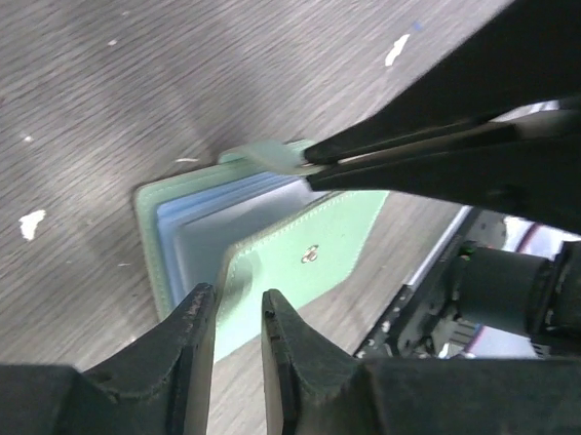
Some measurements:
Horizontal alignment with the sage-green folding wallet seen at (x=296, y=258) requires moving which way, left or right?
right
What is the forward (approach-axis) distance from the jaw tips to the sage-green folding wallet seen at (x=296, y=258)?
about 0.018 m
